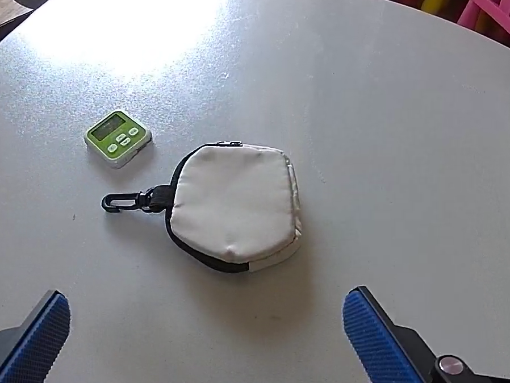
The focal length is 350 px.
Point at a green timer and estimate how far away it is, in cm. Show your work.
Location: (117, 136)
Opposite edges: (99, 154), (135, 120)
Span in pixels = √((135 - 99)² + (154 - 120)²) = 50 px
Actual span ≈ 3.7 cm
Distance from the camera = focal length × actual span / span in pixels = 350 × 3.7 / 50 = 25.9 cm
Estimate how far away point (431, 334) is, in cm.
15.9
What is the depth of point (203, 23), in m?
0.335
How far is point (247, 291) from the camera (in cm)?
19.0
